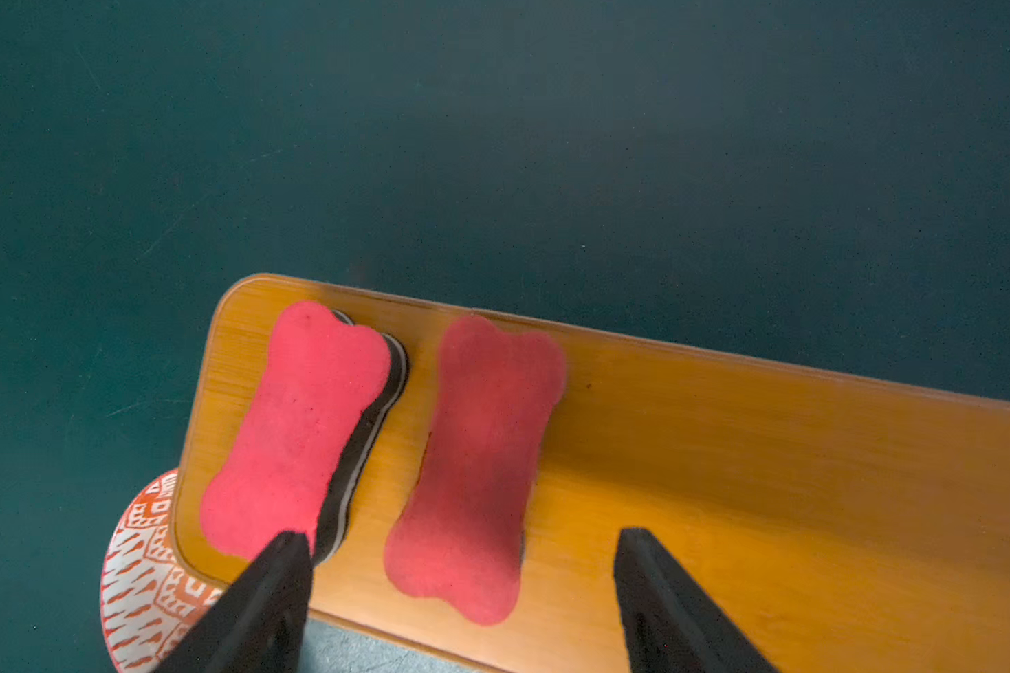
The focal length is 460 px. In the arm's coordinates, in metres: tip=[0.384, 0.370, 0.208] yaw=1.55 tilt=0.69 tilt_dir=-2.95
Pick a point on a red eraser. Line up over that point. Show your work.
Red eraser: at (452, 555)
Going straight down, the gripper lands at: (479, 538)
Gap right in the picture ≈ -0.007 m
Gap up in the picture ≈ -0.004 m
Picture right, in the arm's axes = (cos(yaw), sin(yaw)) = (cos(1.55), sin(1.55)) = (0.021, 1.000)
Picture up, in the arm's axes = (-sin(yaw), cos(yaw)) = (-1.000, 0.021)
Move = gap right * picture right + gap up * picture up = -0.007 * (0.021, 1.000) + (-0.004) * (-1.000, 0.021) = (0.004, -0.007) m
Goal = tip + move = (0.384, 0.370) + (0.004, -0.007) = (0.388, 0.363) m
Length of the move = sqrt(0.004^2 + (-0.007)^2) = 0.008 m
Lined up before the move (within 0.02 m)? 0.008 < 0.02, so yes
